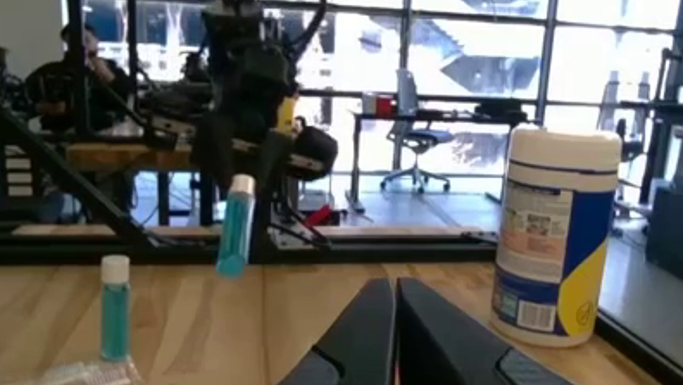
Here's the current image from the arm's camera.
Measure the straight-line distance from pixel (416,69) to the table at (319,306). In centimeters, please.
Roughly 429 centimeters.

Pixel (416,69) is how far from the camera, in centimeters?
Pixel (416,69) sits about 470 centimeters away.

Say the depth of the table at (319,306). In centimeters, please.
Approximately 62 centimeters.

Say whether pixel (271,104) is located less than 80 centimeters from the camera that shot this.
yes

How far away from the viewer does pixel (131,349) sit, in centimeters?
Roughly 51 centimeters from the viewpoint.

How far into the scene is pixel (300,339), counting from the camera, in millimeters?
Its depth is about 540 millimeters.

